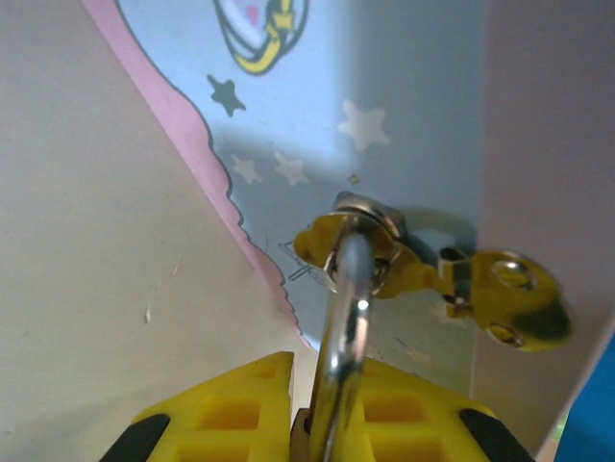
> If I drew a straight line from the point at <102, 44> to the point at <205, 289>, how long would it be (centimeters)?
5.6cm
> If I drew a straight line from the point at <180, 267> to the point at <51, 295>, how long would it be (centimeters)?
2.6cm
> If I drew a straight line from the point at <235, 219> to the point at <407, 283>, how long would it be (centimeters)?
4.2cm
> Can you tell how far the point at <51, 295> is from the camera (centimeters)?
6.5cm
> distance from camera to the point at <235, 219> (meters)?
0.089m
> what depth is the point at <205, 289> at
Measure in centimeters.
9.3cm
